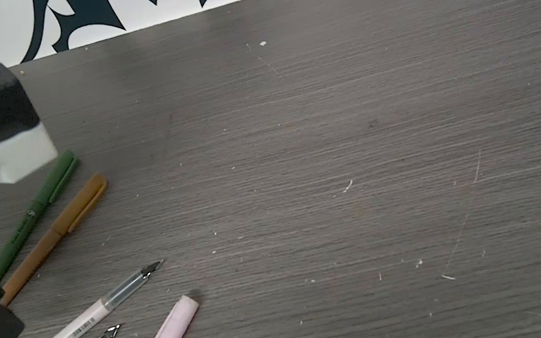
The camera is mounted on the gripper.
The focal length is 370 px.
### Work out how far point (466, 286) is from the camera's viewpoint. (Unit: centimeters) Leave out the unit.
21.2

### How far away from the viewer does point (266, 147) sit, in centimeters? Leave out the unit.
32.3

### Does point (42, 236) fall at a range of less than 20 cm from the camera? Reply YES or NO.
NO

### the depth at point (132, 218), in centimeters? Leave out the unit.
32.2

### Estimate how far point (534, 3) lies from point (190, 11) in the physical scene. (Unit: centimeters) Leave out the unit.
43.5

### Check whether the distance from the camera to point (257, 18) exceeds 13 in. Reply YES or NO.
YES

